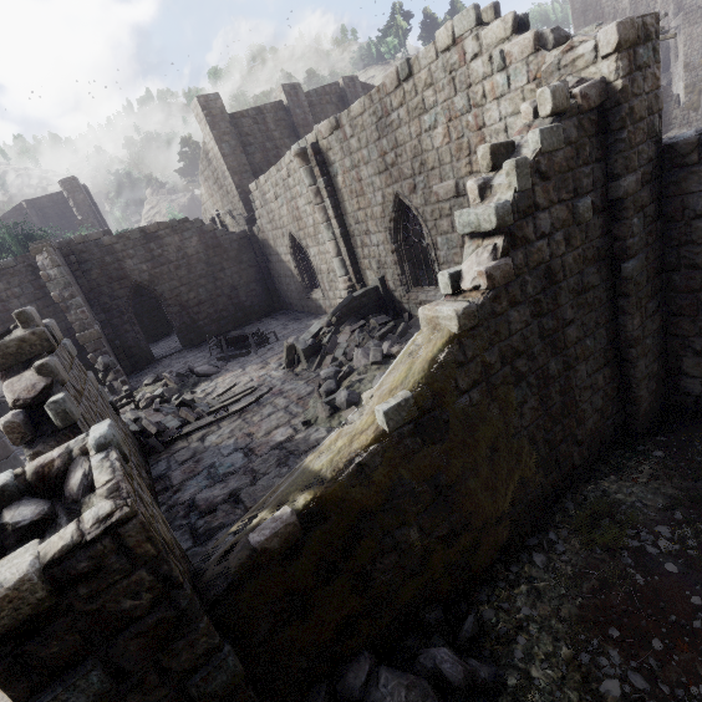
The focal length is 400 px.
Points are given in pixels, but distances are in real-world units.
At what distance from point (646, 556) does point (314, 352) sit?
973cm

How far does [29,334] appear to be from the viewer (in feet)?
18.1

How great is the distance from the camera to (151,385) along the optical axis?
15.2m

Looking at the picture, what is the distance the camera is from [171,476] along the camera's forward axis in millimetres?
9094

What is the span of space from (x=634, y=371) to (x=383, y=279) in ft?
27.3

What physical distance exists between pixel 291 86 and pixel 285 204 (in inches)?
405

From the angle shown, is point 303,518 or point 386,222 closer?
point 303,518

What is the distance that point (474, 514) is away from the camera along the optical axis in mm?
6109

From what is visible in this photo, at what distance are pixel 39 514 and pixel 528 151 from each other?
7.54 meters

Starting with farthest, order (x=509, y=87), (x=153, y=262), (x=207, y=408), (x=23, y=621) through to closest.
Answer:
1. (x=153, y=262)
2. (x=207, y=408)
3. (x=509, y=87)
4. (x=23, y=621)

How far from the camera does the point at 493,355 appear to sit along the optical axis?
19.9 ft

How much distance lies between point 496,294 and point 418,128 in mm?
6311

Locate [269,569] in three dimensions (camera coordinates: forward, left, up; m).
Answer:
(4.43, 0.90, -2.44)

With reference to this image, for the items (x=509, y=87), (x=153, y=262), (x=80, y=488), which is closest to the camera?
(x=80, y=488)

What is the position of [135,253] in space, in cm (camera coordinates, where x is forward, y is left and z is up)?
(2060, 1091, 494)

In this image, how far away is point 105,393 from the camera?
8.99 m

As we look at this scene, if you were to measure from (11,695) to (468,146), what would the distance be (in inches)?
430

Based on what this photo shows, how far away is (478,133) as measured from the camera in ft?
29.0

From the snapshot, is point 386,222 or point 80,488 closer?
point 80,488

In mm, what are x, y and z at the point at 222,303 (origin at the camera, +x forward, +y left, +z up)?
(23069, 7341, 2731)

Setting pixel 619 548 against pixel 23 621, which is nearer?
pixel 23 621

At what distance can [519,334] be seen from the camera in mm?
6327

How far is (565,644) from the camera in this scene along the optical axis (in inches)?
205
